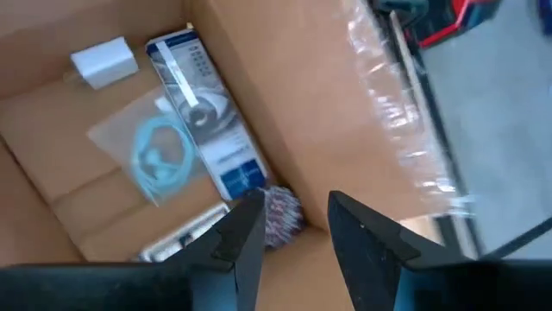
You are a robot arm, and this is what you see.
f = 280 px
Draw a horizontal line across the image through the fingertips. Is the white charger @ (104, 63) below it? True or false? False
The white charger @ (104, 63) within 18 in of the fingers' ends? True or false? True
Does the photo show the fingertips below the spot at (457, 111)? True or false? True
